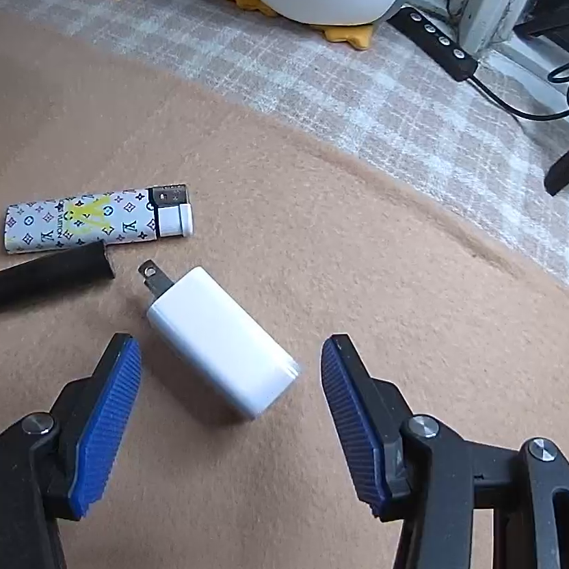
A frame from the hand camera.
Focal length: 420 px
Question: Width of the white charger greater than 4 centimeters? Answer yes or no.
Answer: no

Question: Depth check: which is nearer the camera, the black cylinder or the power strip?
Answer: black cylinder

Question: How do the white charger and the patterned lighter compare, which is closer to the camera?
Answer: white charger

